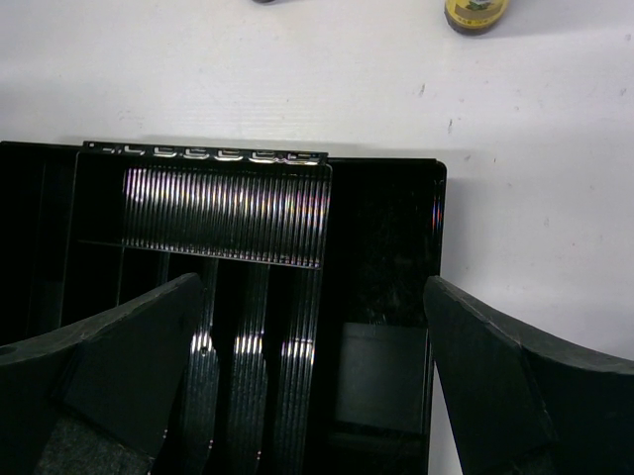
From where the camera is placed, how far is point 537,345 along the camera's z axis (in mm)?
80

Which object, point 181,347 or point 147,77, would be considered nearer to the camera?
point 181,347

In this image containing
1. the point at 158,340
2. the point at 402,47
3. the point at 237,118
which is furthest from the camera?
the point at 237,118

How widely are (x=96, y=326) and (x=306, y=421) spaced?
0.21 metres

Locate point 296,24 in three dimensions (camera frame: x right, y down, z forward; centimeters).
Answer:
(-2.4, -17.9, 32.8)

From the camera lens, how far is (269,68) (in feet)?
1.09

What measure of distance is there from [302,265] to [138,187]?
0.527 ft

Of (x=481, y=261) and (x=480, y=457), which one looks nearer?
(x=480, y=457)

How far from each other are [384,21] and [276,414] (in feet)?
1.09

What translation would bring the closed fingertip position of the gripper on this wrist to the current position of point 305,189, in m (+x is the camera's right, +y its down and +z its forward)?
(-0.009, -0.053, 0.143)

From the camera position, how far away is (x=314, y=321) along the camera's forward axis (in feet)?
0.93

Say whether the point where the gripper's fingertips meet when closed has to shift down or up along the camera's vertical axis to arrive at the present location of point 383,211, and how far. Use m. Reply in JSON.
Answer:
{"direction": "up", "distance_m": 0.038}

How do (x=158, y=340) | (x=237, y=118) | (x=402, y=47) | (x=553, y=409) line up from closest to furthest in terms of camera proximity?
(x=553, y=409) → (x=158, y=340) → (x=402, y=47) → (x=237, y=118)

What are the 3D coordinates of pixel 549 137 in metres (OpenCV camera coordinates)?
(0.168, -0.074, 0.289)

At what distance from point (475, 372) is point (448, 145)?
0.781ft

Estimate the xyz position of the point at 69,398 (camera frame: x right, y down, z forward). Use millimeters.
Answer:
(-50, 32, 75)

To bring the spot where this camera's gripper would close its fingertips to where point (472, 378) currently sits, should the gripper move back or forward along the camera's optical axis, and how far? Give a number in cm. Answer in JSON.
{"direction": "back", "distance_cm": 4.9}

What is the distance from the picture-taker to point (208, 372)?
32.7 centimetres

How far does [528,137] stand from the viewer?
0.958ft

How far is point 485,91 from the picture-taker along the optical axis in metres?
0.30

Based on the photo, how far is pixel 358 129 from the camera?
317mm

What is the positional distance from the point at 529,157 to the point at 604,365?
264 mm

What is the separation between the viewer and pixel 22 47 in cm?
38.0

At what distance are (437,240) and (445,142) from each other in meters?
0.09

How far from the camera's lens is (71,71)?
369 mm

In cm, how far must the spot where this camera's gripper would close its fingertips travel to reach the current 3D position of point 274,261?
14.2

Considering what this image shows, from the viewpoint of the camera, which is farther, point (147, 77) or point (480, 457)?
point (147, 77)
